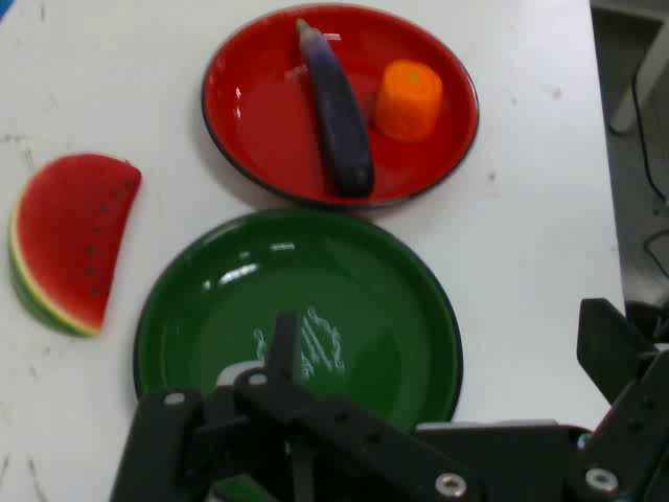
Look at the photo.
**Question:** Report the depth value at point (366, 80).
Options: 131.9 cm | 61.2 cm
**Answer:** 61.2 cm

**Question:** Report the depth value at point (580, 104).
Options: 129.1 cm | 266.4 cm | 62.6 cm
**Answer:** 62.6 cm

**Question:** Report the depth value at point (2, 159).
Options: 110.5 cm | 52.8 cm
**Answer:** 52.8 cm

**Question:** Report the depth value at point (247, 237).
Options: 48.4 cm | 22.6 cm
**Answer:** 48.4 cm

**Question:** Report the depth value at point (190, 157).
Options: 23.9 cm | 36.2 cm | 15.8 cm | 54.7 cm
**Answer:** 54.7 cm

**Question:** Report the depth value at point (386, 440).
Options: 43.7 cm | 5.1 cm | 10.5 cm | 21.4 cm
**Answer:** 10.5 cm

